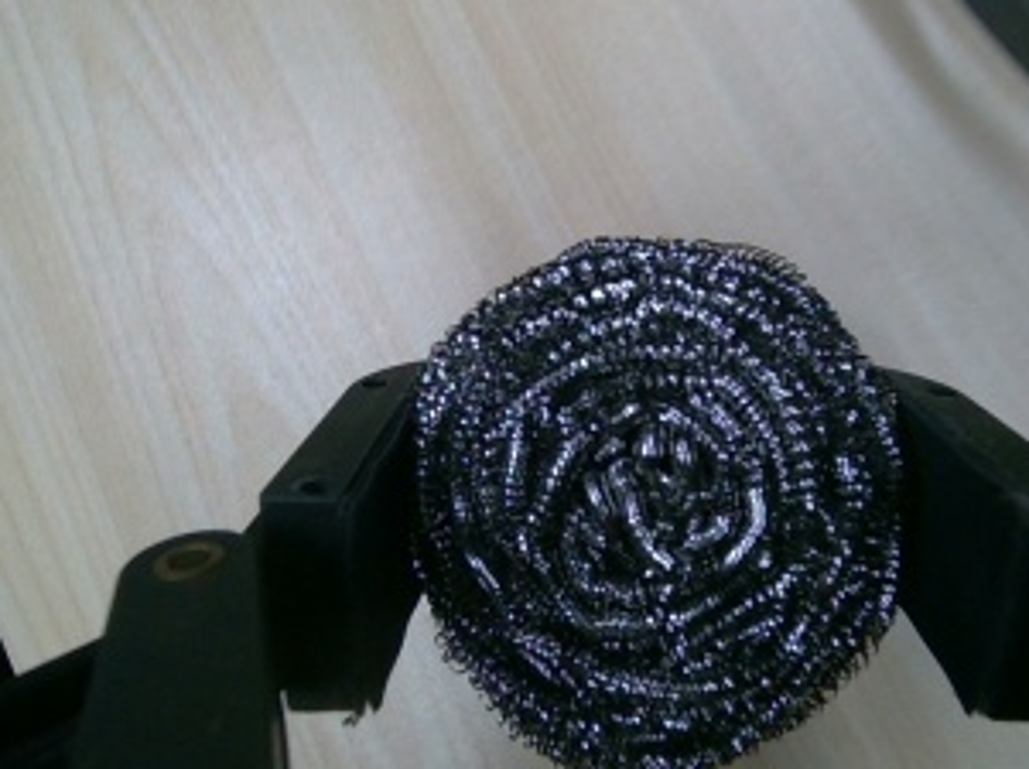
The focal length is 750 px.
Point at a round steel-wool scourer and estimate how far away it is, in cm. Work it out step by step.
Location: (661, 463)
Edge pixels: (422, 502), (893, 502)
Size in pixels = 893 - 422 = 471 px
True size ~ 5.0 cm
Depth = focal length * true size / size in pixels = 750 * 5.0 / 471 = 8.0 cm
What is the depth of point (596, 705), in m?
0.076
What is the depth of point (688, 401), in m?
0.076
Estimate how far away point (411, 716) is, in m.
0.147
